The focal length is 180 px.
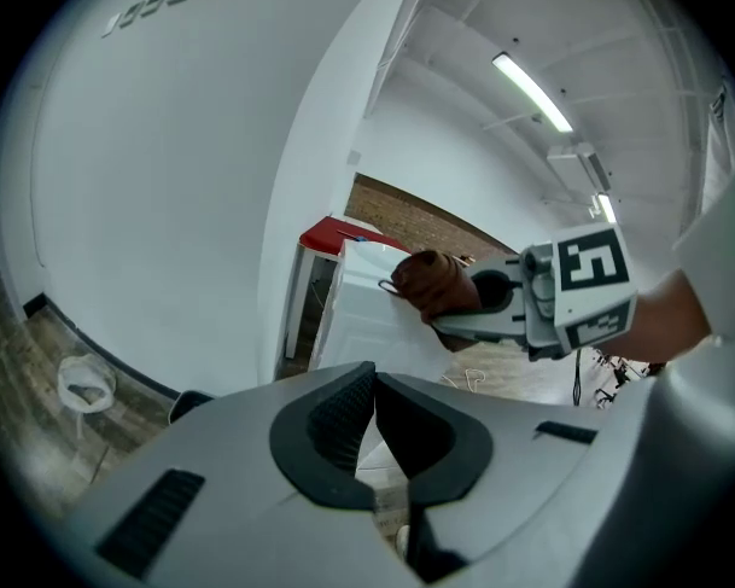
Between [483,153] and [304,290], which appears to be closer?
[304,290]

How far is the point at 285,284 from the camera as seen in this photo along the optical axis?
2.213ft

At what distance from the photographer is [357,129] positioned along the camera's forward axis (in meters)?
1.911

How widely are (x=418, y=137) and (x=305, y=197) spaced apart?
8.410 feet

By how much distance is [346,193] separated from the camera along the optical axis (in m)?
2.365

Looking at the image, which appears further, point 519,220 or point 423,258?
point 519,220

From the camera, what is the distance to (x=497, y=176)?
232.9 cm

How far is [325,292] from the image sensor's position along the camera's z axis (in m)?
1.878

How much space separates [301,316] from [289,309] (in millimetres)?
74

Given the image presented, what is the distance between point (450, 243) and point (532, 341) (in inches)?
127.95

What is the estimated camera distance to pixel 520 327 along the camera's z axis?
5.18 inches

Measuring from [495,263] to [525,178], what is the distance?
408.3 cm

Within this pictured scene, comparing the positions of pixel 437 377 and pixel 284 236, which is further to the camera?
pixel 284 236

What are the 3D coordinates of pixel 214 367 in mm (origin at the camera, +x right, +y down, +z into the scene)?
(-492, 241, 470)

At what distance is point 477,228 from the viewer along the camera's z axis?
282.7 cm

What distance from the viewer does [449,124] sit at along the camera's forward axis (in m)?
1.939

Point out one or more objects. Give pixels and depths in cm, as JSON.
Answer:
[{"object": "cloth", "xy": [433, 283], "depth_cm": 16.5}]

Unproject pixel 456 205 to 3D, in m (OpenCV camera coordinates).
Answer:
(1.438, -1.418, 2.563)
